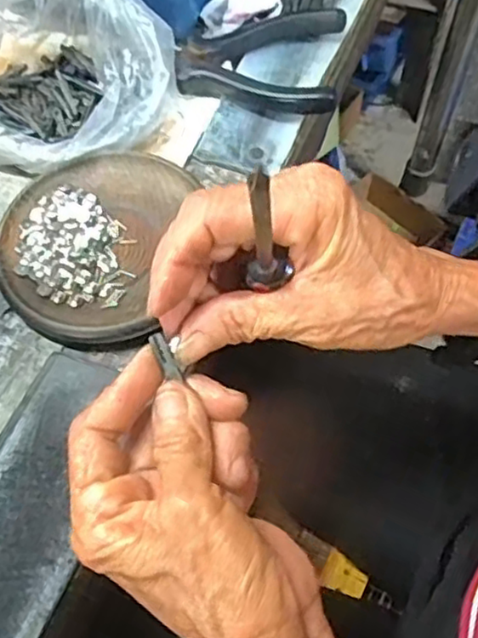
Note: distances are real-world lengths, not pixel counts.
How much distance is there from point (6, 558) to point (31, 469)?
0.04 metres

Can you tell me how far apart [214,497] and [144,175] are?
20.9 cm

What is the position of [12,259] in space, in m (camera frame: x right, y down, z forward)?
(-0.116, -0.030, 0.342)

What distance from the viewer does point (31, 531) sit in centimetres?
27.2

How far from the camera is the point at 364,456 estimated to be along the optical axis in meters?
0.41

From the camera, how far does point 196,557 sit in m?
0.21

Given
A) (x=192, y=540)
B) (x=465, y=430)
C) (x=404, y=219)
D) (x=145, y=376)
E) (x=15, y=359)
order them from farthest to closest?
1. (x=404, y=219)
2. (x=465, y=430)
3. (x=15, y=359)
4. (x=145, y=376)
5. (x=192, y=540)

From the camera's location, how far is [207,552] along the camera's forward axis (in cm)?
20.9

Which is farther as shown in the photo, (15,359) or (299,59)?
(299,59)

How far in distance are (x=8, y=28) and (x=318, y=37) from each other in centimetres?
18.2

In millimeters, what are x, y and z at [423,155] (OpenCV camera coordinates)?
(274, -242, 1025)

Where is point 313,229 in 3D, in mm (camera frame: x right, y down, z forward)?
(25, -30, 231)

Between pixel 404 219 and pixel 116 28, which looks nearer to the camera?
pixel 116 28

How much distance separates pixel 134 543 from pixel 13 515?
3.28 inches

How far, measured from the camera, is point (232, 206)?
0.23m

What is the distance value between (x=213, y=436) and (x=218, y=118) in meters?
0.21

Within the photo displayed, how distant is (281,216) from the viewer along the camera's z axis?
0.23 m

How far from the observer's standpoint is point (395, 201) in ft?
3.66

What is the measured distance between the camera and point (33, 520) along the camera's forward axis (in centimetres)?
27.5

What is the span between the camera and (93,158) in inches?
14.62

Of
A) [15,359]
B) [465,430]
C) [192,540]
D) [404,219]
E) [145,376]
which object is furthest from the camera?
[404,219]

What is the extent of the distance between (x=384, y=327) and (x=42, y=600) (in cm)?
17.0

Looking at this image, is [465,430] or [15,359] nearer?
[15,359]
